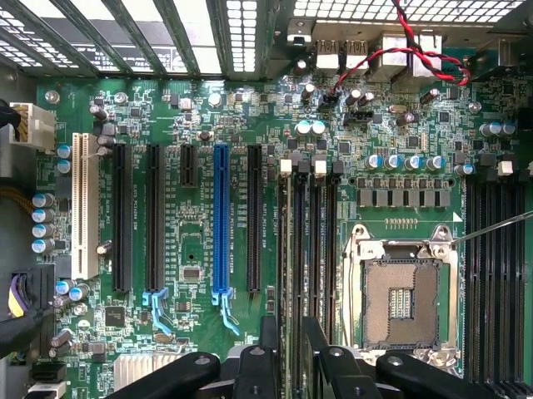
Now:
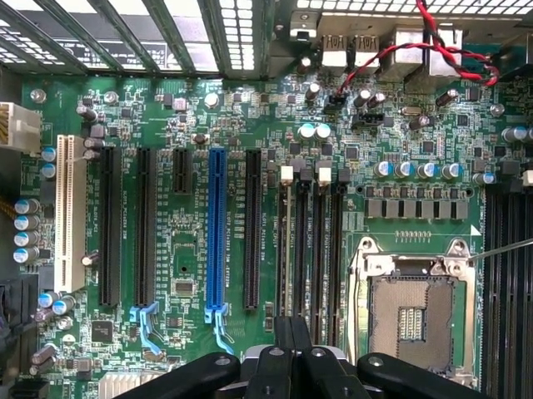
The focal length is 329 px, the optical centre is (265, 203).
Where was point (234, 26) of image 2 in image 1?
[239, 33]
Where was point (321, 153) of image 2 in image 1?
[317, 148]
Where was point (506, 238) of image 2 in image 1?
[485, 223]
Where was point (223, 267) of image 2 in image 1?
[228, 254]
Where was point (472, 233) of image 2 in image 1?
[454, 219]
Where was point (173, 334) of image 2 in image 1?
[182, 318]
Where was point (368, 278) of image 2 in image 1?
[361, 261]
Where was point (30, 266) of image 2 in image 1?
[46, 256]
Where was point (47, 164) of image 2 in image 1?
[62, 160]
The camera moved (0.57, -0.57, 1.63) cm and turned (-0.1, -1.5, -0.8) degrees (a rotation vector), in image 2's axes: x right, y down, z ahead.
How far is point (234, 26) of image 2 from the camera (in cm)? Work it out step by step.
Same point in image 1: (239, 33)
Lens distortion: small
With the camera's turn undone = (239, 33) rotated by (0.1, 1.5, 0.8) degrees = (250, 32)
Disparity in x = 250 - 234 = 16 px
Pixels from centre = 250 - 265 = -15 px
Depth = (focal length × move right - pixels from centre × move ahead) / disparity = (329 × 0.57 - (-15) × 1.63) / 16 = (187.53 - (-24.45)) / 16 = 211.98 / 16 = 13.2 cm
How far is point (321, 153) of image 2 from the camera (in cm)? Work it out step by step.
Same point in image 1: (317, 148)
Lens distortion: small
With the camera's turn undone = (317, 148) rotated by (0.1, 1.5, 0.8) degrees = (327, 148)
Disparity in x = 327 - 321 = 6 px, too small to triangulate
Estimated depth ≈ 19.5 cm
